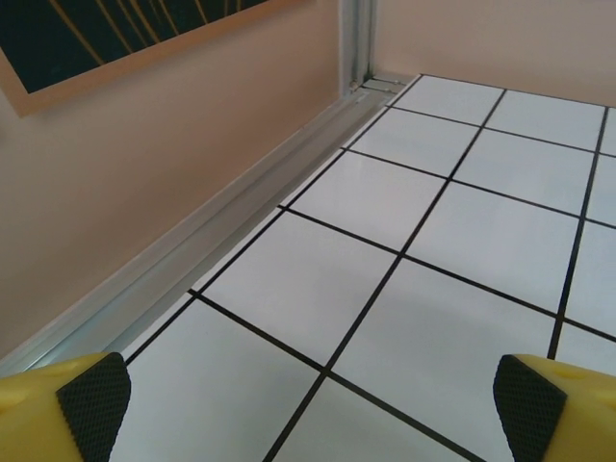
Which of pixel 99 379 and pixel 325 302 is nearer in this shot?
pixel 99 379

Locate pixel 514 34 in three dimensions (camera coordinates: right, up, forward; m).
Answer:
(0.230, 0.220, 0.417)

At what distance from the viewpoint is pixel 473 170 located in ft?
1.086

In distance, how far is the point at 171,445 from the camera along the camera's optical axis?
18.5 cm

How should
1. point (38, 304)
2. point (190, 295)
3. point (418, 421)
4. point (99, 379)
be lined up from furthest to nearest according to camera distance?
point (38, 304)
point (190, 295)
point (418, 421)
point (99, 379)

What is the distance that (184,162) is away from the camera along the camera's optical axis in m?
0.346

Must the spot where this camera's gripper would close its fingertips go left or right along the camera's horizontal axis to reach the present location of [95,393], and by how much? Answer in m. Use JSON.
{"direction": "left", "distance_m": 0.047}

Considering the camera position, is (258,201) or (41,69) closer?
(41,69)

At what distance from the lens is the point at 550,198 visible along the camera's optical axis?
0.298 meters

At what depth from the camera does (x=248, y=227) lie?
11.77 inches

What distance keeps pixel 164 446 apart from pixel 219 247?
0.137 m

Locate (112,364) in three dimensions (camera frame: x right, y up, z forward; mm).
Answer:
(-45, -31, 88)

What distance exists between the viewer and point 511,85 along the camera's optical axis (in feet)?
1.471

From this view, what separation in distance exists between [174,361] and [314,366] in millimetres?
80

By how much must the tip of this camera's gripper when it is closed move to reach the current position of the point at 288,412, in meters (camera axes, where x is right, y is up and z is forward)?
(-0.011, -0.057, 0.099)

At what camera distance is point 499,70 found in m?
0.447

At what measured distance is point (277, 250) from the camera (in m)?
0.276

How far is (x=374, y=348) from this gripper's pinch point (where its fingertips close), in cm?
13.1

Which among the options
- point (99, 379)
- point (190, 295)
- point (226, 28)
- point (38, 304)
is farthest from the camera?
point (226, 28)

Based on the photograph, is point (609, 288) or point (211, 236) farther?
point (211, 236)

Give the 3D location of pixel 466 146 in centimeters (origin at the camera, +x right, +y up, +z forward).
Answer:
(15.1, 8.2, 35.8)

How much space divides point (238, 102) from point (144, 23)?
115 mm

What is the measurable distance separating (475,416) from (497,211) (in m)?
0.163

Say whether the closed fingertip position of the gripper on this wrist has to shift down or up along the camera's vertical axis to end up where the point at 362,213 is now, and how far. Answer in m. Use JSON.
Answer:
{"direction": "up", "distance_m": 0.050}

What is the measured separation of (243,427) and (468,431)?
0.357 feet

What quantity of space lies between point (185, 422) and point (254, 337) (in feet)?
0.187

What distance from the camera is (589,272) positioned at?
0.243 m
